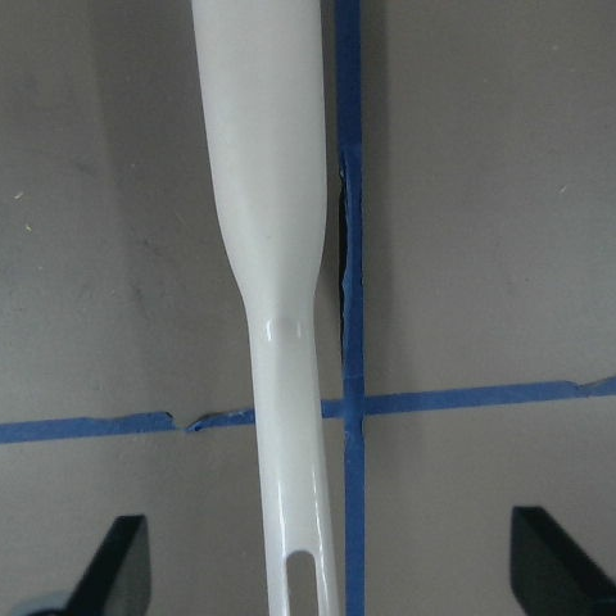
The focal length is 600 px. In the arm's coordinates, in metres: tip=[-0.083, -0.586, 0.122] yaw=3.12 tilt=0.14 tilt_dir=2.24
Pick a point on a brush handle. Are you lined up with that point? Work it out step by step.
Brush handle: pixel (257, 45)
Spot straight below the gripper: (305, 452)
Error right in the image ≈ -0.012 m
Error up in the image ≈ 0.132 m
Image right, in the arm's axes = (cos(yaw), sin(yaw)) = (cos(3.12), sin(3.12)) = (-1.000, 0.022)
Image up, in the arm's axes = (-sin(yaw), cos(yaw)) = (-0.022, -1.000)
Move = error right × image right + error up × image up = -0.012 × (-1.000, 0.022) + 0.132 × (-0.022, -1.000) = (0.009, -0.132) m
Target = tip + move = (-0.083, -0.586) + (0.009, -0.132) = (-0.074, -0.718) m
Distance to move = √(0.009² + (-0.132)²) = 0.132 m
Lined up (within 0.02 m)? 0.132 ≥ 0.02, so no
